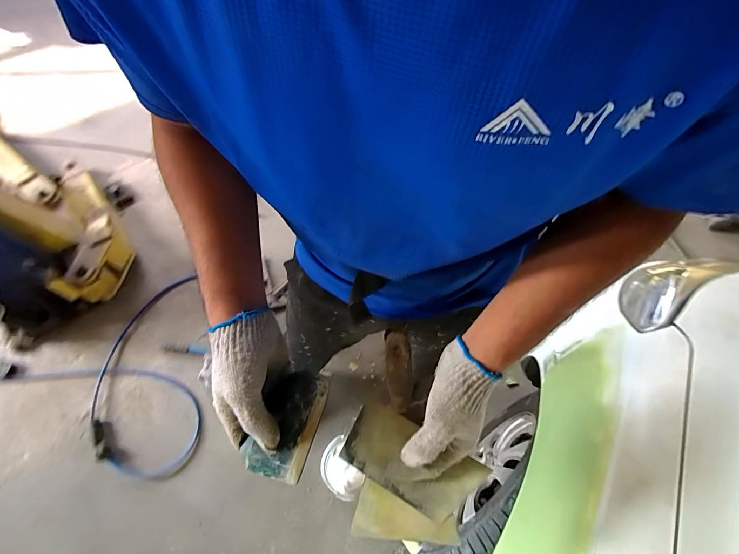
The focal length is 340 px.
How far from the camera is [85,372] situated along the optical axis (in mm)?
1188

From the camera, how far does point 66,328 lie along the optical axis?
1197 mm

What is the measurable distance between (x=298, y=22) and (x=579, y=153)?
16.0cm

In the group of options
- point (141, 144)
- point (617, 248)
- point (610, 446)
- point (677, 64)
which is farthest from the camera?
point (141, 144)

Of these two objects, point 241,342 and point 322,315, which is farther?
point 322,315

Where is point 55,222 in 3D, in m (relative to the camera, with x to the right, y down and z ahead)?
(-1.081, -0.187, 1.187)

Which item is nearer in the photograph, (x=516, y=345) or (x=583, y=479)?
(x=516, y=345)

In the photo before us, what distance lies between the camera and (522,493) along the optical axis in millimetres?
579

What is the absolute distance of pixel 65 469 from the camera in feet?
3.524

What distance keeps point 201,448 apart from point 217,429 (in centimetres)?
7.9

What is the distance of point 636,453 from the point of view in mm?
464

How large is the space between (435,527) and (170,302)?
127.4cm

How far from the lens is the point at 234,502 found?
41.87 inches

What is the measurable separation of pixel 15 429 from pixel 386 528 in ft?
4.707

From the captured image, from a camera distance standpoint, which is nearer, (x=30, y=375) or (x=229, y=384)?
(x=229, y=384)

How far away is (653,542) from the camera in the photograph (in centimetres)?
38.9

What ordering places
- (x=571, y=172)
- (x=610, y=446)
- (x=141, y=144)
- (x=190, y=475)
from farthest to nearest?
1. (x=141, y=144)
2. (x=190, y=475)
3. (x=610, y=446)
4. (x=571, y=172)

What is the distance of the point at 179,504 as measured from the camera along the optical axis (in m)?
1.062

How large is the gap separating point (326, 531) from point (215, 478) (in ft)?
1.262

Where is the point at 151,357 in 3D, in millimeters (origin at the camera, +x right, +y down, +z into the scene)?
(-774, 287, 1223)

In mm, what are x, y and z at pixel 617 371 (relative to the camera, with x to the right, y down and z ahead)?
(409, 156, 569)

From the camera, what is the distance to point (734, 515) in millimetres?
391

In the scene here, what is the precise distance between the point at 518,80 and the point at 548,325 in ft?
0.767
